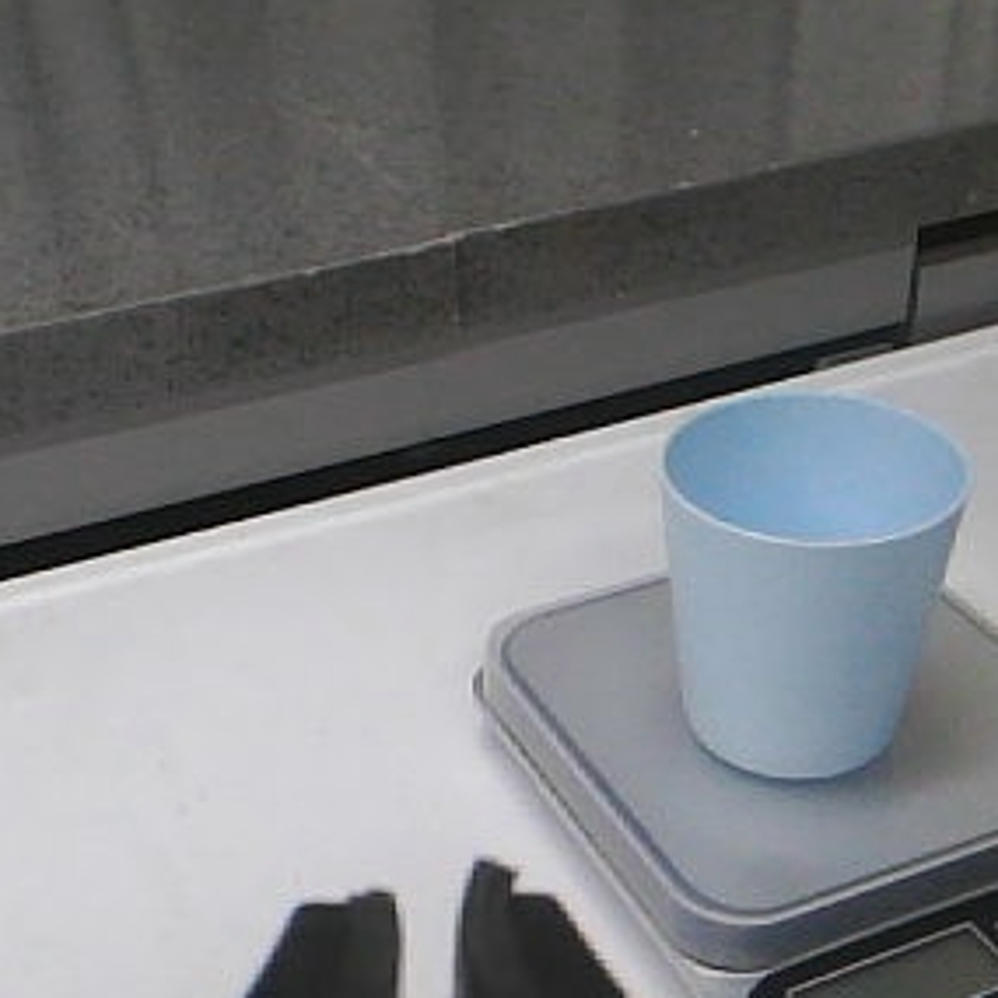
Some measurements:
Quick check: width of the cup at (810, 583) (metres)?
About 0.067 m
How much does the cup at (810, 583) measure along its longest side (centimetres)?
About 10.2 cm
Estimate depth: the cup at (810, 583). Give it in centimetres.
About 40.4 cm
